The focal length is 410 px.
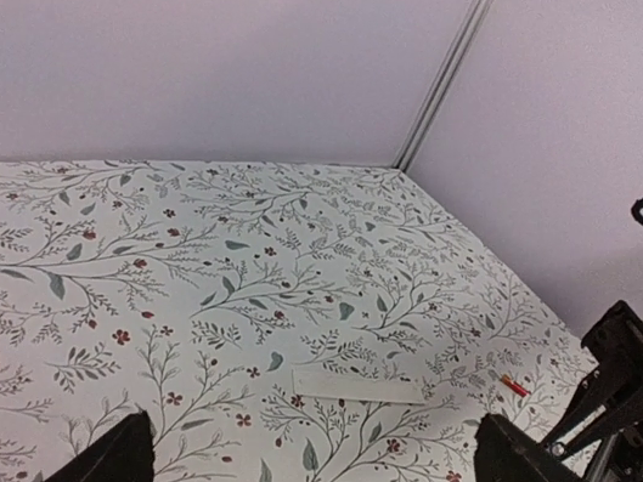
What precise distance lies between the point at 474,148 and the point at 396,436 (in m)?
0.69

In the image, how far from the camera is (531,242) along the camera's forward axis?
0.80 metres

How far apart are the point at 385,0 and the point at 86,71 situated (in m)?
0.53

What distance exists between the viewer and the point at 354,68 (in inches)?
29.06

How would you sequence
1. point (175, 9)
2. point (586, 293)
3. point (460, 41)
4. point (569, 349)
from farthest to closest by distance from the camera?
point (460, 41) > point (586, 293) > point (569, 349) > point (175, 9)

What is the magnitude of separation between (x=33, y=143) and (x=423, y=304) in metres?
0.60

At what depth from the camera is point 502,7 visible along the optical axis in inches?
30.00

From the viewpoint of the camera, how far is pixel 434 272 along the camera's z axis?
0.65 metres

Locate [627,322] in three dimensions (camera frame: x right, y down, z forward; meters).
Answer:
(0.204, 0.055, 0.222)

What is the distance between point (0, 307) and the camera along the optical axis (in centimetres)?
30.6

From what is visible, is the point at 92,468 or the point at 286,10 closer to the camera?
the point at 92,468

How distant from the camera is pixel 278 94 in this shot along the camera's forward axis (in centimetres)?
68.3

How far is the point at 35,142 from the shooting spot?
47.9 cm

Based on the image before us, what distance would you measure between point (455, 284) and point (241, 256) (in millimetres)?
350

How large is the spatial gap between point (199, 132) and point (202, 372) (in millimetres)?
421

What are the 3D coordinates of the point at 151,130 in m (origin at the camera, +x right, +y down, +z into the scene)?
(-0.262, -0.169, 0.587)

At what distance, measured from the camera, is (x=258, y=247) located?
0.53m

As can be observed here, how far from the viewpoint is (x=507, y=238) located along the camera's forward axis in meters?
0.84

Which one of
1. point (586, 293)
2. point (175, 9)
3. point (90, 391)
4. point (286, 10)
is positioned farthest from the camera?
point (586, 293)

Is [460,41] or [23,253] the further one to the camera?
[460,41]

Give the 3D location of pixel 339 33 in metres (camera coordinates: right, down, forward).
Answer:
(0.033, -0.363, 0.664)

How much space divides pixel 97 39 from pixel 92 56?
0.02 meters
